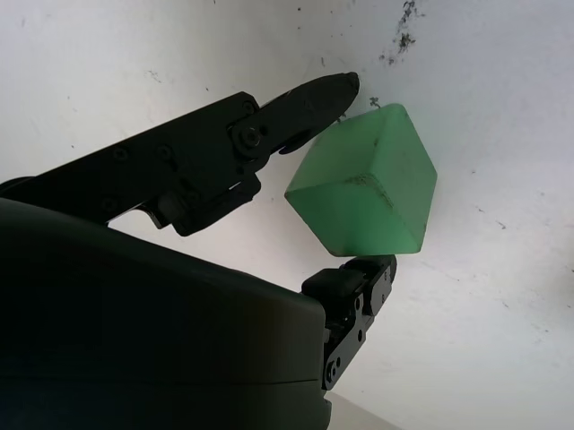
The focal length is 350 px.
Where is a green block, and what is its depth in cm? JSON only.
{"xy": [364, 184], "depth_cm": 13.6}
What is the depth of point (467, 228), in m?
0.199
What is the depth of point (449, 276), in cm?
23.7
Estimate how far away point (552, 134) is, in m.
0.142
